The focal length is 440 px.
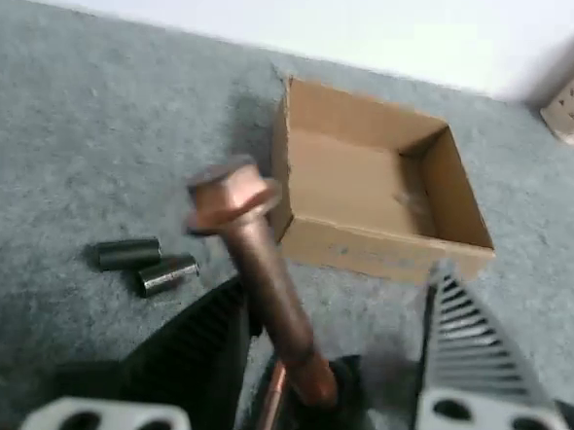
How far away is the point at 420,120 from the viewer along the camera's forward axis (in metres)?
0.394

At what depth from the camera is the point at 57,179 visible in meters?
0.290

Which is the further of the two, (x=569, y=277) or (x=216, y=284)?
(x=569, y=277)

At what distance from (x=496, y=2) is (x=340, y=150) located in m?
0.250

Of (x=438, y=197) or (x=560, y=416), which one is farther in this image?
(x=438, y=197)

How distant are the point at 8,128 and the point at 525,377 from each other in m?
0.334

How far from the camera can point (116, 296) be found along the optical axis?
0.255 metres

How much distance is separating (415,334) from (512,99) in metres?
0.423

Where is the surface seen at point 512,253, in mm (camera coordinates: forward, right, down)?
(395, 202, 34)

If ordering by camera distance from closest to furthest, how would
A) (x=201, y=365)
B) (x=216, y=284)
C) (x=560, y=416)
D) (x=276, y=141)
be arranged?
(x=560, y=416), (x=201, y=365), (x=216, y=284), (x=276, y=141)

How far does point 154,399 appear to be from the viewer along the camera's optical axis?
0.082 metres

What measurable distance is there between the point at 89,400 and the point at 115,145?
27.6cm

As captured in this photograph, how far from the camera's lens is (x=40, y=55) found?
35.4 cm

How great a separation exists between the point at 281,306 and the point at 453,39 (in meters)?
0.488

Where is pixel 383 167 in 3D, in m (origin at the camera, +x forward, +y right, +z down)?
(0.407, 0.090, -0.044)

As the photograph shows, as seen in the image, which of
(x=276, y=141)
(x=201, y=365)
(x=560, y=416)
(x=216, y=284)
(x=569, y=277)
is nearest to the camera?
(x=560, y=416)

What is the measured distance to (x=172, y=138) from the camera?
345 mm

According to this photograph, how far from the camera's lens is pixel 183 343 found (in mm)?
98

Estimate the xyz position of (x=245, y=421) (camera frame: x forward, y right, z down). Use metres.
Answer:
(0.237, -0.022, 0.111)

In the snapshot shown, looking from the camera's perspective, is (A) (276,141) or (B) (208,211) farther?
(A) (276,141)

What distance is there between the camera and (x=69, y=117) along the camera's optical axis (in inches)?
12.80

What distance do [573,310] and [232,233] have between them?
1.259 ft

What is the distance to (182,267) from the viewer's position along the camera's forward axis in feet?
0.872
